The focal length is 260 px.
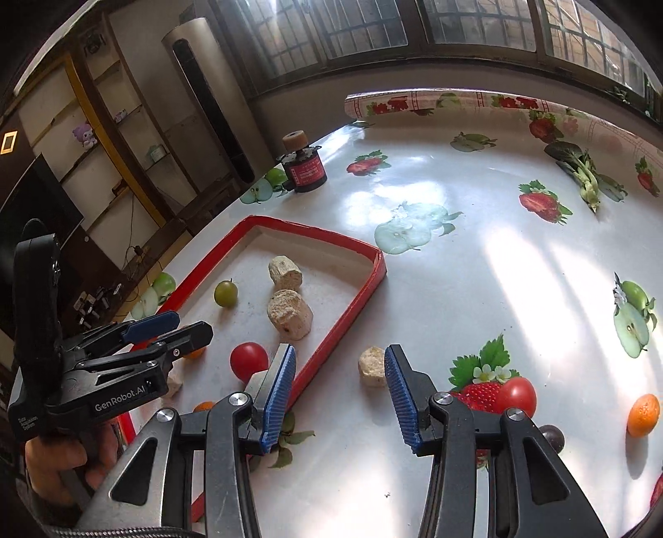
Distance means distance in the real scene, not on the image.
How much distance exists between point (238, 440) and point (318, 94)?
1.78m

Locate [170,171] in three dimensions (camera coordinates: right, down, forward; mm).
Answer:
(-1267, -859, 1490)

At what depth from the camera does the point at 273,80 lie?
1437 millimetres

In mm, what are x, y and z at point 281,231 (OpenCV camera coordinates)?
(-67, -63, 293)

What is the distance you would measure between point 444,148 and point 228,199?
152.2cm

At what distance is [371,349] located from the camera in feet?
0.57

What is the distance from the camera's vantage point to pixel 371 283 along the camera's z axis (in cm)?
19.5

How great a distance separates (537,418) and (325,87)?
5.705 feet

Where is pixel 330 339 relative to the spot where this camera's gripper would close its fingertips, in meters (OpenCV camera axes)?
(-0.007, 0.001, 0.045)

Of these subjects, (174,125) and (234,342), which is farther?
(174,125)

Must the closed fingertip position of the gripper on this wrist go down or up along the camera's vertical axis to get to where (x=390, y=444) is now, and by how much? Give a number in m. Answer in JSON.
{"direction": "down", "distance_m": 0.068}

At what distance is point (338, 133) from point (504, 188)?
1.205 feet

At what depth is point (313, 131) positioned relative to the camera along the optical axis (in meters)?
1.58

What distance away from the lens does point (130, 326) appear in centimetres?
16.0

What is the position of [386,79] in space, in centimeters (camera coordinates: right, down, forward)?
(25.5, -108.3, 100.0)

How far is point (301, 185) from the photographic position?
1.193ft

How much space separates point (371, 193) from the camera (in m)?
0.32

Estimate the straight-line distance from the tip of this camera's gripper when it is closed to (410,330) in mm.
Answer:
82

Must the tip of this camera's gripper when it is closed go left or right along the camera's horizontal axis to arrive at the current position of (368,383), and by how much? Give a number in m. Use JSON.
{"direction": "right", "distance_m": 0.020}

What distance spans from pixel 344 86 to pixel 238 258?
1.43 metres

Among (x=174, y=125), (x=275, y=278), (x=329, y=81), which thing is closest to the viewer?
(x=275, y=278)

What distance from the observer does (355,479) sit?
13.2 cm

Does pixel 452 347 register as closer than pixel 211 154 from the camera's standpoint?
Yes

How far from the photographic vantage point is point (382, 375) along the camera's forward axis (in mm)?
158

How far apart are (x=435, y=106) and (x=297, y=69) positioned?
1557 millimetres

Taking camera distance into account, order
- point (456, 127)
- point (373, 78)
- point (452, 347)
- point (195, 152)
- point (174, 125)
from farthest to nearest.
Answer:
point (195, 152) → point (174, 125) → point (373, 78) → point (456, 127) → point (452, 347)

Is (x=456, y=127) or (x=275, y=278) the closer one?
(x=275, y=278)
